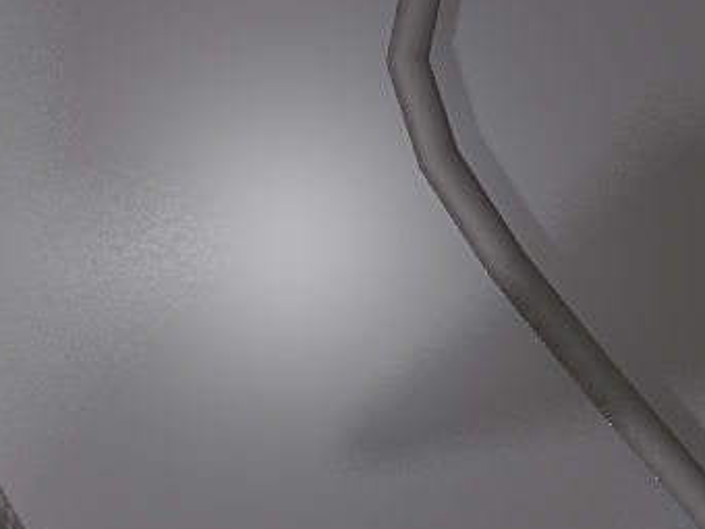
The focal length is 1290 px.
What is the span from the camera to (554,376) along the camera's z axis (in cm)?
18.6

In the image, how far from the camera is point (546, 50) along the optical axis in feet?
0.599

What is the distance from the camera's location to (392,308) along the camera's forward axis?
18.4 centimetres

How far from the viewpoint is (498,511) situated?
0.187 m

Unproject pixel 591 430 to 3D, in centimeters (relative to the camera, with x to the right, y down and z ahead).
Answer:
(3.4, 2.4, 18.7)

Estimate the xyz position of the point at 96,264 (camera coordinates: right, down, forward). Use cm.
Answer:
(-3.6, 0.0, 18.2)

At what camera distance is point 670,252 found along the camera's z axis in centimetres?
18.5

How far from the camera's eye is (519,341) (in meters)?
0.185

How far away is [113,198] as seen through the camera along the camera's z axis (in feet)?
0.594

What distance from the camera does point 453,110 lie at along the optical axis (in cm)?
18.2

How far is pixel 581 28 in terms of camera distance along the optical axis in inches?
7.18

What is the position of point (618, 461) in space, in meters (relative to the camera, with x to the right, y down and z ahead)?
(0.038, 0.028, 0.187)
